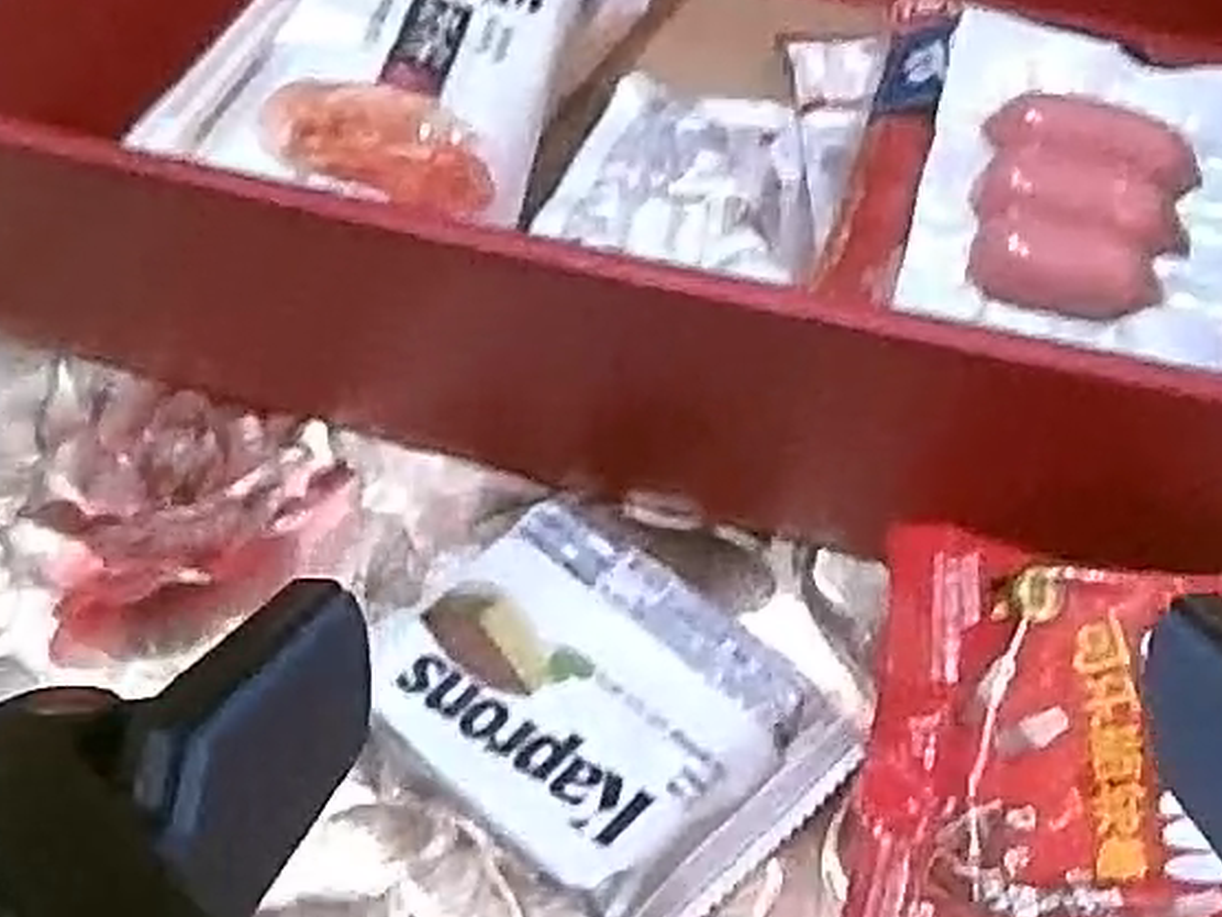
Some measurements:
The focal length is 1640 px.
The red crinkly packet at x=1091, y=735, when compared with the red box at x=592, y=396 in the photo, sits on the right.
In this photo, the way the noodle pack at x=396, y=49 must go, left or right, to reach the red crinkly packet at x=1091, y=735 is right.
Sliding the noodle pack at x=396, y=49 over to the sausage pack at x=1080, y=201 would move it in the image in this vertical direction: down.
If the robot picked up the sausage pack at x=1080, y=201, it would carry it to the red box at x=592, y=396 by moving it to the left in the frame.
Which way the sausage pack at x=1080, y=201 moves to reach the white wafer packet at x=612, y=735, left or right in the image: left.
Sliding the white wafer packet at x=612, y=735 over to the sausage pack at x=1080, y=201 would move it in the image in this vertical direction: up.
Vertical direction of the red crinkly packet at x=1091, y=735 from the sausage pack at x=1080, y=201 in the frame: down
